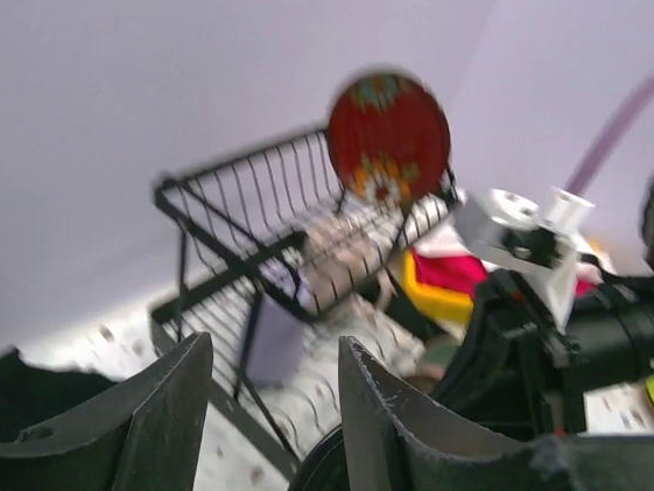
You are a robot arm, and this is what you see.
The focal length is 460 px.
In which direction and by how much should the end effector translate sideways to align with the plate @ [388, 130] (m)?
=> Right: 0.110 m
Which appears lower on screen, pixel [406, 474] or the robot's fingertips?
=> Pixel [406, 474]
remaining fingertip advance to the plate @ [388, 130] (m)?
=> 0.366 m
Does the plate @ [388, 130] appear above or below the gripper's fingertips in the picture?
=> Above
